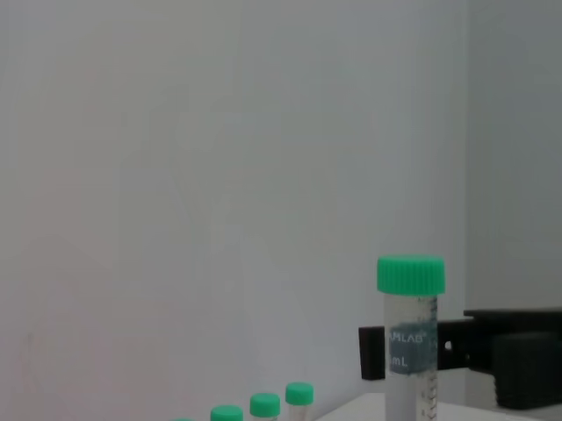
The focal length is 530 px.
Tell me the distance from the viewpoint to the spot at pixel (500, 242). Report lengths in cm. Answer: around 101.6 centimetres
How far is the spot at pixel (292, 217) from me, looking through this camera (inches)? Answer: around 26.4 inches
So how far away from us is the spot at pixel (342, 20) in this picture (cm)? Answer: around 75.8 centimetres
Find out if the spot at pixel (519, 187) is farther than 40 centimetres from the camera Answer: yes
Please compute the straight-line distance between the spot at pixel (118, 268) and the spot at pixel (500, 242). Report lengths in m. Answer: around 0.780 metres
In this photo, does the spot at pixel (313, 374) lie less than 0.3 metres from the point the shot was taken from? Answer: no
